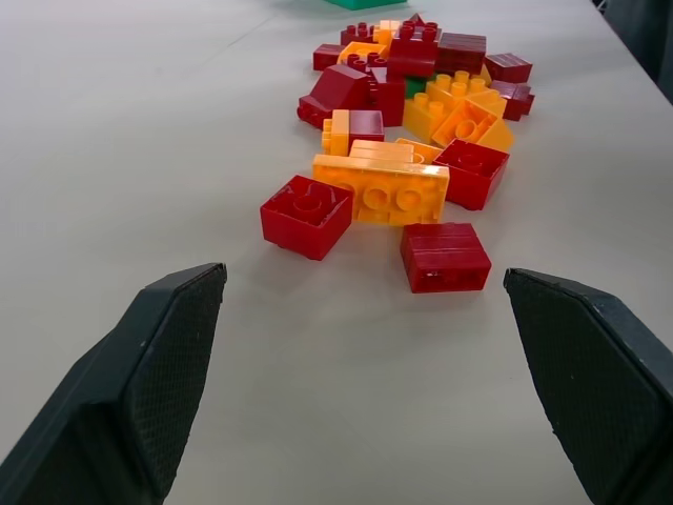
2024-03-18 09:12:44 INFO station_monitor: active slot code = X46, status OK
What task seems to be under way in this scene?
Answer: The gripper seems to be about to pick up or sort toy bricks.
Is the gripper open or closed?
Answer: The gripper is open.
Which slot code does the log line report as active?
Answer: The active slot code is X46.
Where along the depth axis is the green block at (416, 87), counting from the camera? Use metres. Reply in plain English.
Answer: It's about 0.287 m away.
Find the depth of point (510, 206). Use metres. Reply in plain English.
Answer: 0.222 m from the camera.
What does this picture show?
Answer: A pile of red, yellow-orange and green toy building bricks lies on a pale tabletop, seen between the two dark fingers of a gripper.
